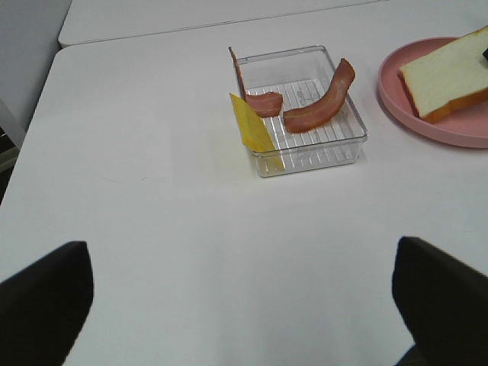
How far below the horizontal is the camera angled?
~52 degrees.

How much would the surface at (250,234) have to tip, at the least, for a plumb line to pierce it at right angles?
~0 degrees.

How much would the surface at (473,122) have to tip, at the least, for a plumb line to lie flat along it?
~86 degrees.

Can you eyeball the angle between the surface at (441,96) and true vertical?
~72 degrees.

